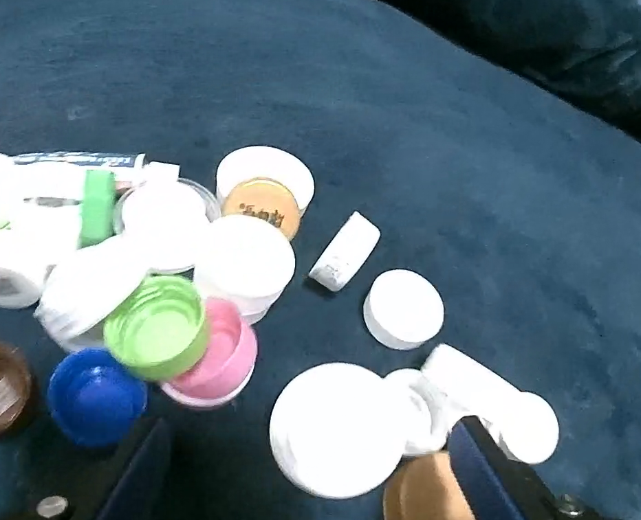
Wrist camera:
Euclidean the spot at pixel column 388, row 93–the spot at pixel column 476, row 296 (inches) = 6.0
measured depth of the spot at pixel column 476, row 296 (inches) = 7.7
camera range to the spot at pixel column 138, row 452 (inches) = 3.4
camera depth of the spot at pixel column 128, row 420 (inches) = 4.3
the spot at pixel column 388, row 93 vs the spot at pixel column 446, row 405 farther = spot at pixel column 388, row 93
